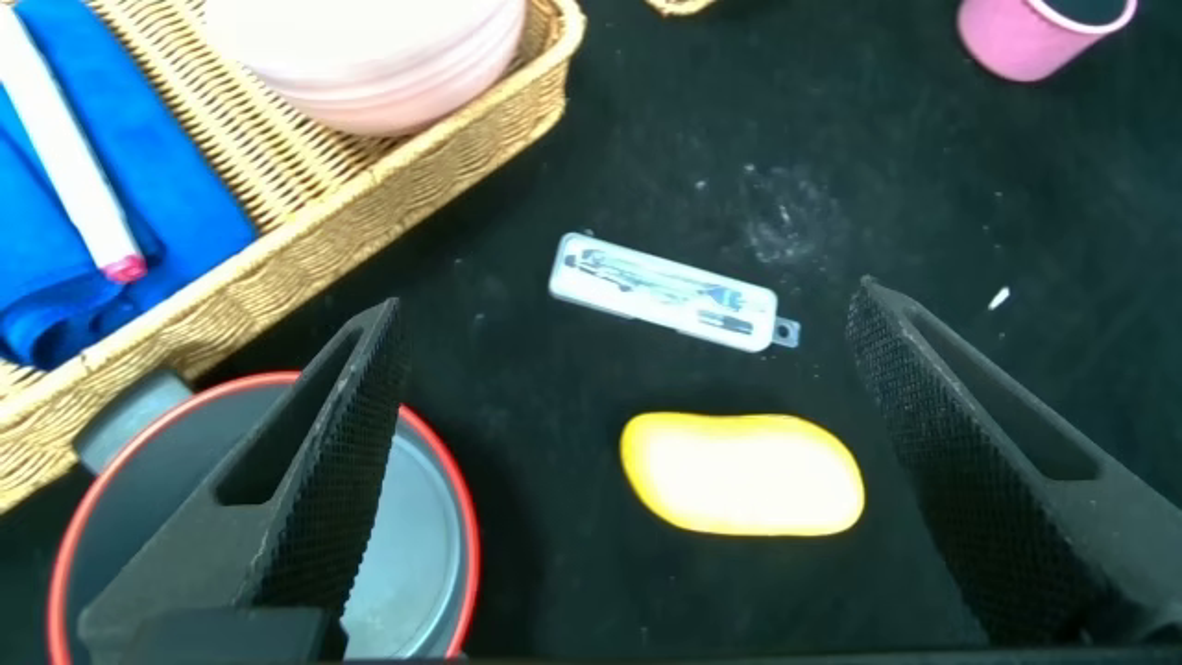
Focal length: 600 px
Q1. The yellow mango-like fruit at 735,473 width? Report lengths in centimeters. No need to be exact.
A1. roughly 5cm

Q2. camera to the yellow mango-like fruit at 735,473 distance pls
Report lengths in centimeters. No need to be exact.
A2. roughly 27cm

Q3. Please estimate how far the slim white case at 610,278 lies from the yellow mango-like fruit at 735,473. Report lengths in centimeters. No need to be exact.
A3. roughly 12cm

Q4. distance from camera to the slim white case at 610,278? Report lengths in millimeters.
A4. roughly 326mm

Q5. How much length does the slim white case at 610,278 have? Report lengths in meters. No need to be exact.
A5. roughly 0.13m

